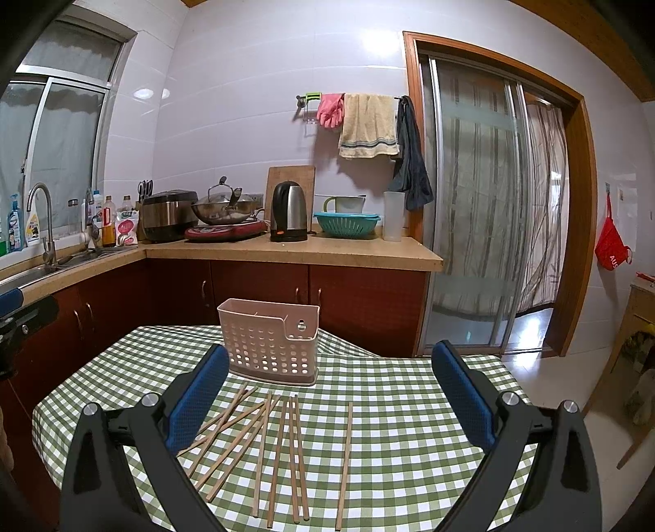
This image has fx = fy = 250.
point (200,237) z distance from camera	91.4 centimeters
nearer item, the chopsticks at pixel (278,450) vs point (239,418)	the chopsticks at pixel (278,450)
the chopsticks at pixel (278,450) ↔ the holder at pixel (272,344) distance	18.9 centimeters
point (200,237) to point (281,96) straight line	92.4 centimeters
